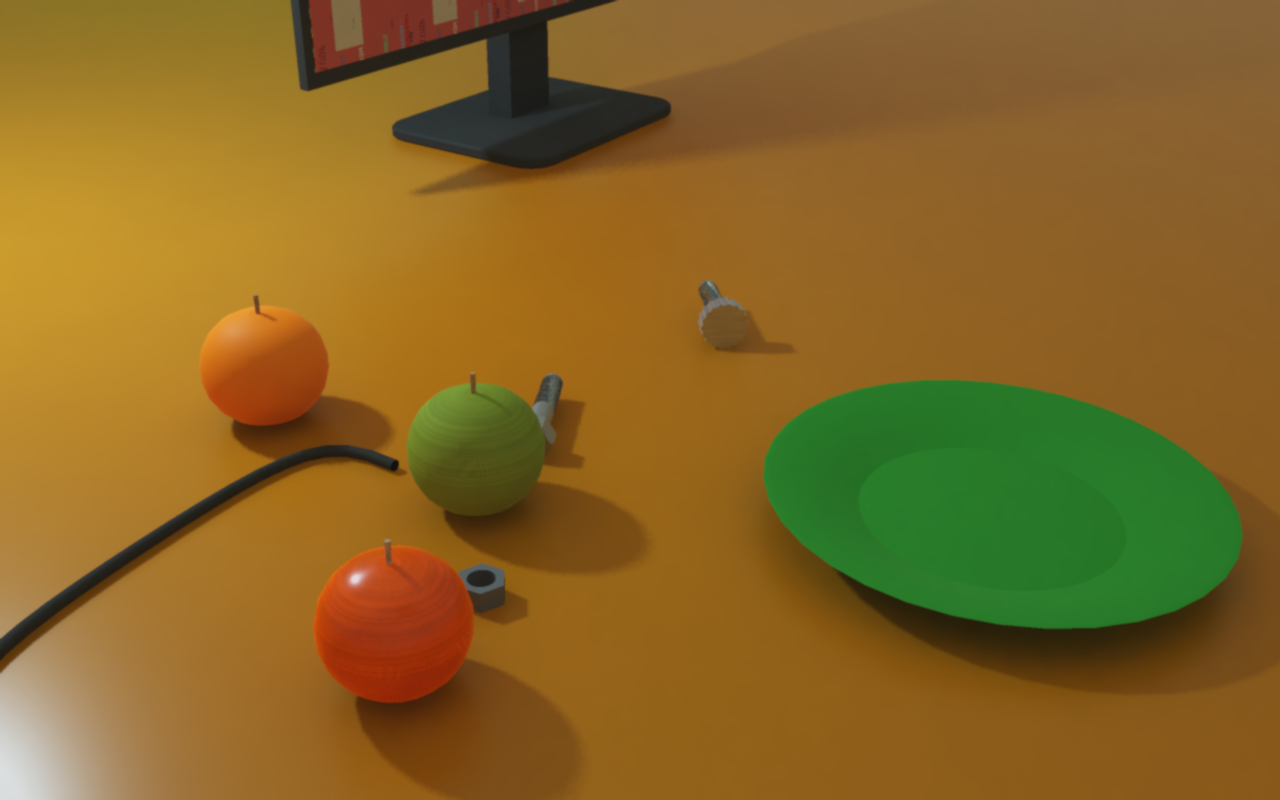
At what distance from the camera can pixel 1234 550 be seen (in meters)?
0.574

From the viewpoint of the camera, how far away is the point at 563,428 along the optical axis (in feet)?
2.297

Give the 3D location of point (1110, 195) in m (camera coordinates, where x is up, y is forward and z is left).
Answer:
(0.160, 1.040, -0.368)

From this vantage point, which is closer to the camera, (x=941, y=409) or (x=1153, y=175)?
(x=941, y=409)

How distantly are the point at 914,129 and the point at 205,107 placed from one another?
0.646m

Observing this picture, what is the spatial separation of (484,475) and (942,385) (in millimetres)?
261

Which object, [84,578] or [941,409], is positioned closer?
[84,578]

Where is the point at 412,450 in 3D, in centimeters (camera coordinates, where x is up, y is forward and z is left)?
(-2.3, 60.5, 10.3)

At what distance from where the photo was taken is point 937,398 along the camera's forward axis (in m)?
0.702

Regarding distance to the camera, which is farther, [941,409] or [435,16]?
[435,16]

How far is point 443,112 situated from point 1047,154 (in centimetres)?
52.5

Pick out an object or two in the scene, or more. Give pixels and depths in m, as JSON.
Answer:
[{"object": "plate", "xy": [1002, 504], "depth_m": 0.632}, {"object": "bolt", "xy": [721, 317], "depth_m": 0.778}]

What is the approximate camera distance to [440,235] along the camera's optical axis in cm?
94.4

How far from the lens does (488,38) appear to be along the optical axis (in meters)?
1.099

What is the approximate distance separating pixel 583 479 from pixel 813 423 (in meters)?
0.120

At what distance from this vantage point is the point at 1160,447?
0.655m

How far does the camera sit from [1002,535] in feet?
1.998

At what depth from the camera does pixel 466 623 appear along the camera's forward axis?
49.9 centimetres
